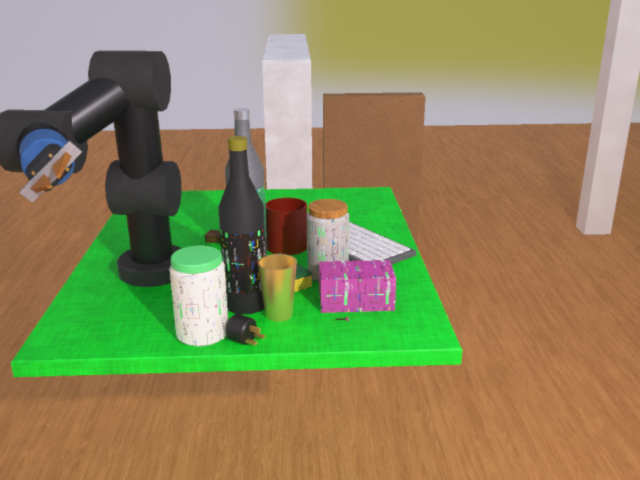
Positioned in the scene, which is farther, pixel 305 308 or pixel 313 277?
pixel 313 277

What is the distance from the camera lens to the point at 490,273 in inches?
121.20

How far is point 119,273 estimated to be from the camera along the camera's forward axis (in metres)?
1.279

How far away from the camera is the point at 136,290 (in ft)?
4.090

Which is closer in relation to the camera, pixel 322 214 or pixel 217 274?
pixel 217 274

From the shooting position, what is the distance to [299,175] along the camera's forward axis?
2.463 m

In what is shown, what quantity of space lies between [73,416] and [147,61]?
4.666 ft

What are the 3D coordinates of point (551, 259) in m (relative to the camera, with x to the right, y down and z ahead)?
(1.107, 0.093, 3.216)

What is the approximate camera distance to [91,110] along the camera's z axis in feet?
3.614

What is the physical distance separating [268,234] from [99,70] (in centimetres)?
46.4

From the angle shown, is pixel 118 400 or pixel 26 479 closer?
pixel 26 479

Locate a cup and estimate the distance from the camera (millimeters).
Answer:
[278,285], 1104 millimeters

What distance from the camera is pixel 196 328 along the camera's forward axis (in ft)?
3.435

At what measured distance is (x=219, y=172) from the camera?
4.534m

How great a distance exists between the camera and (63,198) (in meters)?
4.063

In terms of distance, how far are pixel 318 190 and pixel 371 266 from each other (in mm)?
617

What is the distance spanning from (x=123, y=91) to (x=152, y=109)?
0.057m

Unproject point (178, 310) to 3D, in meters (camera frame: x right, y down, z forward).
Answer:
(-0.220, 0.110, 1.047)

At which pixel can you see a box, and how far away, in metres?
(357, 286), 1.148 metres
